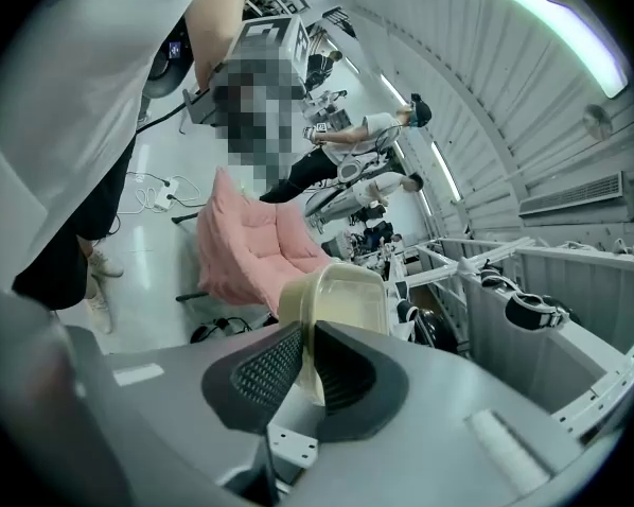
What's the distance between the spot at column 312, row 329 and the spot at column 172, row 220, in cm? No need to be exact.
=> 118 cm.
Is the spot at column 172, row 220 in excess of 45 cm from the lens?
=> Yes.
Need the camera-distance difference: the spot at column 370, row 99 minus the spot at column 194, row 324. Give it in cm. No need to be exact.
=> 226 cm.
